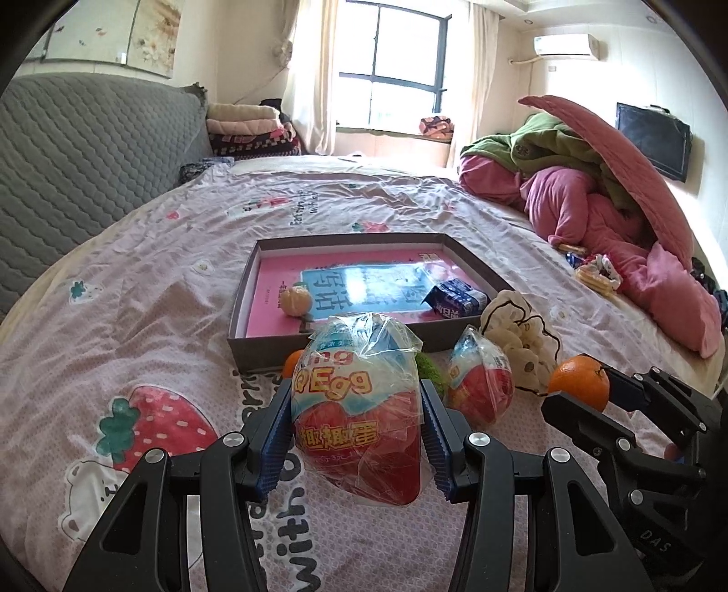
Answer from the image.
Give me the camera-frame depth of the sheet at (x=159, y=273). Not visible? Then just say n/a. 323 millimetres.
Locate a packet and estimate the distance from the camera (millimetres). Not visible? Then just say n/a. (x=455, y=298), 273 millimetres
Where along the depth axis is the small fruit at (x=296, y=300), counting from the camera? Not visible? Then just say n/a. 272 millimetres.
